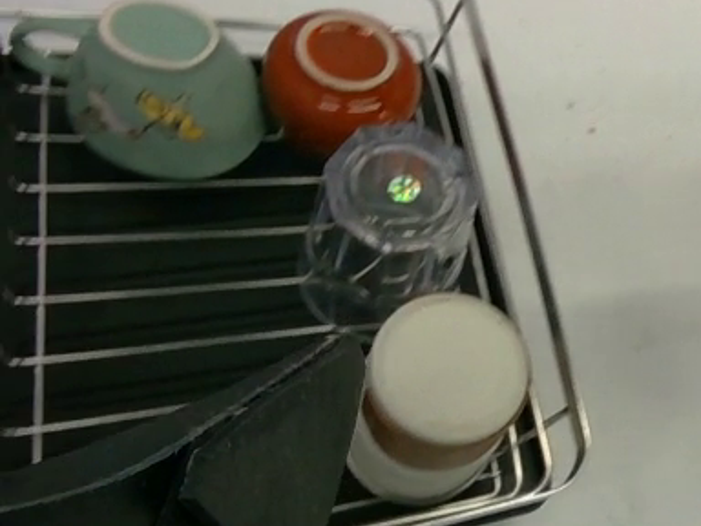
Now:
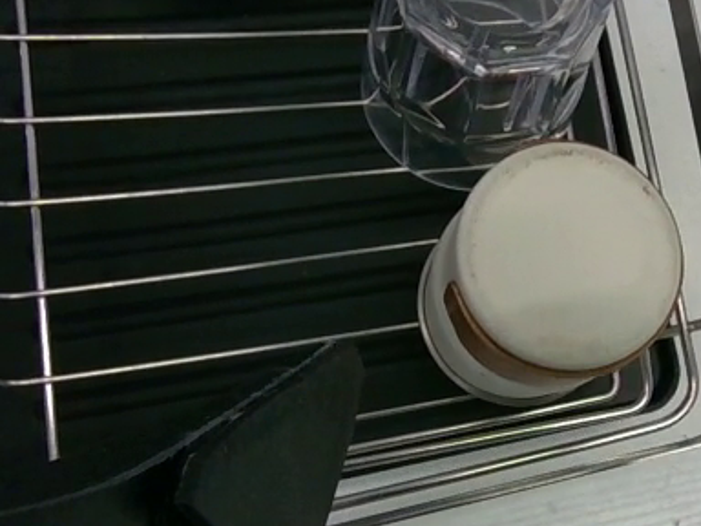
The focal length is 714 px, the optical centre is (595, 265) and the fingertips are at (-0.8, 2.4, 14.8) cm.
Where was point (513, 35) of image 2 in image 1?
[410, 225]
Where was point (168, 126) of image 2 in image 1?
[147, 304]
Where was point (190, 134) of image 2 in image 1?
[164, 309]
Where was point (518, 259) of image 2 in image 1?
[414, 370]
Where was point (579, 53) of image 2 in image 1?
[455, 237]
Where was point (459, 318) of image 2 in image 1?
[373, 419]
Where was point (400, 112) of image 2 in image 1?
[330, 284]
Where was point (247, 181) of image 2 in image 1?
[207, 342]
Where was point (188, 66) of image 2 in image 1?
[165, 259]
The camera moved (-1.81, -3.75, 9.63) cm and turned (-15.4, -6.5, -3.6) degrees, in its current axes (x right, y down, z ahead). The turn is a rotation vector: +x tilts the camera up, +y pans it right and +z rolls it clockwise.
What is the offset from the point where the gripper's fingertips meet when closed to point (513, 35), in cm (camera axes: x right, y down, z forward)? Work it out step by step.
Same point in image 1: (410, 225)
Lens distortion: small
Corrected for the turn = (410, 225) rotated by (15.4, 6.5, 3.6) degrees = (496, 18)
Parallax in x = 496 - 513 = -17 px
Pixels from centre = 496 - 595 = -99 px
Depth = (focal length * move right - pixels from centre * move ahead) / parallax = (714 * (-1.81) - (-99) * 9.63) / (-17) = (-1292.34 - (-953.37)) / (-17) = -338.97 / (-17) = 19.9 cm
Right of the camera = (x - centre x) * depth / focal length = (513 - 595) * 19.9 / 714 = -2.3 cm
Down from the camera = (y - centre y) * depth / focal length = (35 - 265) * 19.9 / 714 = -6.4 cm
From the fingertips = (right, down, depth) - fingertips = (-2.3, -6.4, 19.9) - (-0.8, 2.4, 14.8) = (-1.5, -8.8, 5.1) cm
Between the fingers? no
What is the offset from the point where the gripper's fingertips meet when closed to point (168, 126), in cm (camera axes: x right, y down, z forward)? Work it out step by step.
Same point in image 1: (147, 304)
Lens distortion: small
Corrected for the turn = (147, 304) rotated by (15.4, 6.5, 3.6) degrees = (248, 88)
Parallax in x = 248 - 168 = 80 px
Pixels from centre = 248 - 595 = -347 px
Depth = (focal length * move right - pixels from centre * move ahead) / parallax = (714 * (-1.81) - (-347) * 9.63) / 80 = (-1292.34 - (-3341.61)) / 80 = 2049.27 / 80 = 25.6 cm
Right of the camera ≈ -15.5 cm
Down from the camera ≈ -5.0 cm
From the fingertips = (right, down, depth) - fingertips = (-15.5, -5.0, 25.6) - (-0.8, 2.4, 14.8) = (-14.7, -7.4, 10.8) cm
Between the fingers? no
